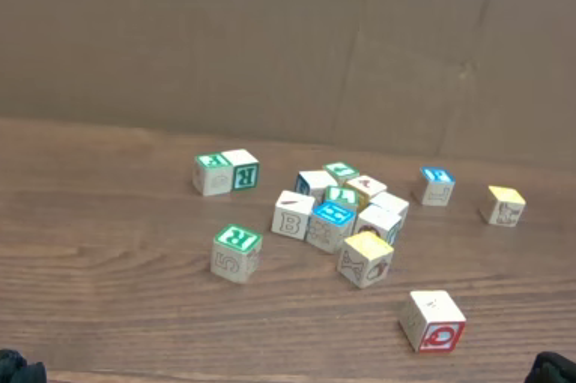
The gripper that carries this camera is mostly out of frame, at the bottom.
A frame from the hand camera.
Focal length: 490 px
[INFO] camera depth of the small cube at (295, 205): 43 cm
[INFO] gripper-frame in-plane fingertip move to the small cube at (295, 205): 3 cm right, 12 cm down
